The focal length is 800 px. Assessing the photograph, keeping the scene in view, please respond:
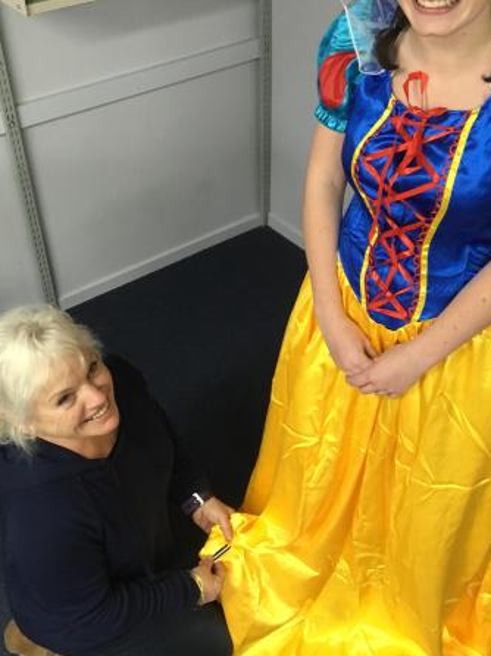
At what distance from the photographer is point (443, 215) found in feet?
4.01

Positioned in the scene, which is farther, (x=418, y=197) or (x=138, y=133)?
(x=138, y=133)

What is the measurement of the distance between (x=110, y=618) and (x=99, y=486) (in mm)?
248

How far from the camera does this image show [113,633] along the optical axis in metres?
1.52

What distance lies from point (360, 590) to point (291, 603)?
0.51 feet

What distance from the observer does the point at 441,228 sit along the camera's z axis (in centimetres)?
125

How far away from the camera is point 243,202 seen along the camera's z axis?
10.1 feet

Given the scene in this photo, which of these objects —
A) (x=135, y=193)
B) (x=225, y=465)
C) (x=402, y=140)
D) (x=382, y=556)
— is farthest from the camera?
(x=135, y=193)

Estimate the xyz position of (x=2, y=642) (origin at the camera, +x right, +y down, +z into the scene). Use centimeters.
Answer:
(-55, 72, 189)

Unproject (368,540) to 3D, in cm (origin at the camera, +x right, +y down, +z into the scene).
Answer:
(26, 44, 169)

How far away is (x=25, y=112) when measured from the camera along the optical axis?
233 centimetres

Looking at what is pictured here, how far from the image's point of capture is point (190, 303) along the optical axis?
9.23 feet

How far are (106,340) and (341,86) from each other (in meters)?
1.57

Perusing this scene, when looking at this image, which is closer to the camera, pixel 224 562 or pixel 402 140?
pixel 402 140

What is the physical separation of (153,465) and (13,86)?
1.24m

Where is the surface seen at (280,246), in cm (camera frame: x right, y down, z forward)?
(13, -31, 307)

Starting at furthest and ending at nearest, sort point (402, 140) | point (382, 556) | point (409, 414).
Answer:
point (382, 556)
point (409, 414)
point (402, 140)

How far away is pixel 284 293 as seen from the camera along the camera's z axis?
2844mm

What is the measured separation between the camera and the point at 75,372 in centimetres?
139

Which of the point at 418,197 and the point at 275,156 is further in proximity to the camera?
the point at 275,156

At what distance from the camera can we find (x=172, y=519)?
2.01 metres

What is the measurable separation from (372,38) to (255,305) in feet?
5.26

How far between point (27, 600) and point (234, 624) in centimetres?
50
